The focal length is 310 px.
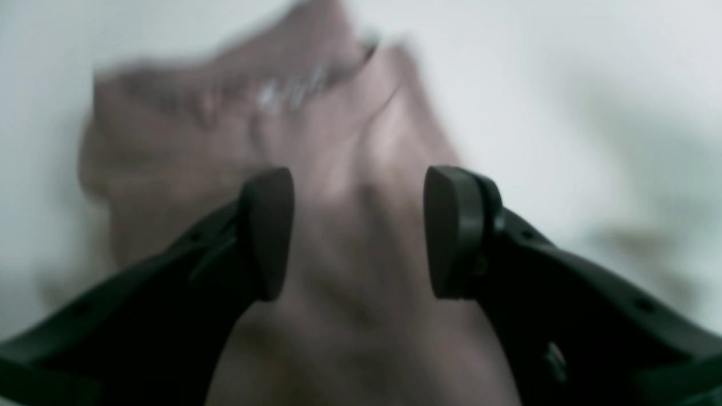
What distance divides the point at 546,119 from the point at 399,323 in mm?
154

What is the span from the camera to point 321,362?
0.168 meters

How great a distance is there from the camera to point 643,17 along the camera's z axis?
208 mm

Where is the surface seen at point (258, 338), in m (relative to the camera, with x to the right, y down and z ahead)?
(-0.056, 0.074, 0.169)

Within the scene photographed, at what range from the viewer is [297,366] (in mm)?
168

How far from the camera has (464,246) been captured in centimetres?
8.4

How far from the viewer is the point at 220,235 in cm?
8.3

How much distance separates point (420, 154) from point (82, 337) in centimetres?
17.3

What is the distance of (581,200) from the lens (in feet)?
0.590

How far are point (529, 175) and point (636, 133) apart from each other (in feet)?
0.239

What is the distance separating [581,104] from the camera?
19.3cm

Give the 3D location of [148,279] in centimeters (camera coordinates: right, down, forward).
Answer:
(-4.2, 1.5, 6.2)

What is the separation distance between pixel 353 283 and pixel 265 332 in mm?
55

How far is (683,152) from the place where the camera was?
0.180 meters
